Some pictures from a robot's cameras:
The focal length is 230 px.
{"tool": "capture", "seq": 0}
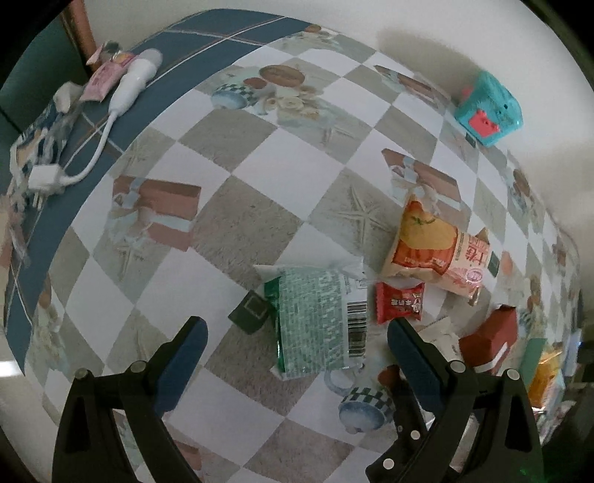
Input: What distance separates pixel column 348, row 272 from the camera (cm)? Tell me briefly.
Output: Approximately 13.4 cm.
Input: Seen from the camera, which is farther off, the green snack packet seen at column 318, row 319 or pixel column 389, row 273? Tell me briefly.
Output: Looks like pixel column 389, row 273.
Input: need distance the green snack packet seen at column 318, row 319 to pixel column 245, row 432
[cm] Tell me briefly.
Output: I get 10.4 cm.
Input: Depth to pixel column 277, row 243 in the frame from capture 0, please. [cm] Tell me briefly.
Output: Close to 15.4 cm.
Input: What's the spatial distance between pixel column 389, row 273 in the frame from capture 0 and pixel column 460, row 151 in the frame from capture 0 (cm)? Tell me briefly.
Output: approx 20.6 cm
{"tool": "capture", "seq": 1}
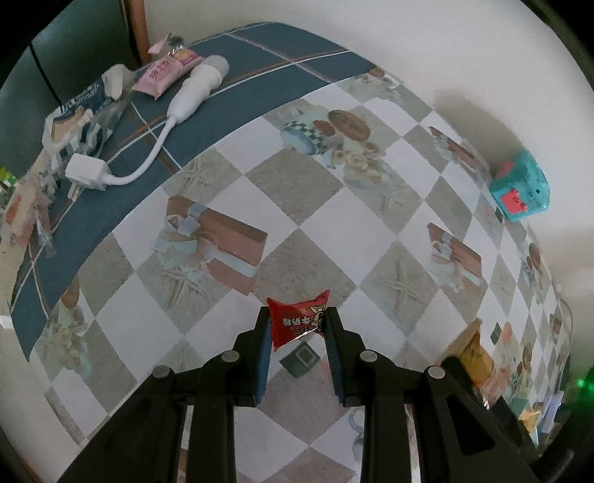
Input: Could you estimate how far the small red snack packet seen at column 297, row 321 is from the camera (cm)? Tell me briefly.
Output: Depth: 11.8 cm.
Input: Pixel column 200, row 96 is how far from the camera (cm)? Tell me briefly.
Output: Estimated at 18.7 cm.
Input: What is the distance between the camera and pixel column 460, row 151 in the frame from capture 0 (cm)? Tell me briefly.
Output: 20.4 cm, roughly.
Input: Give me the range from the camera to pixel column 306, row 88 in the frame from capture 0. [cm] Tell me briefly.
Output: Around 19.1 cm.
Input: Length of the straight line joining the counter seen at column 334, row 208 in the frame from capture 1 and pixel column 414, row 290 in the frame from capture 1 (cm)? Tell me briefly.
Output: My estimate is 10.3 cm.
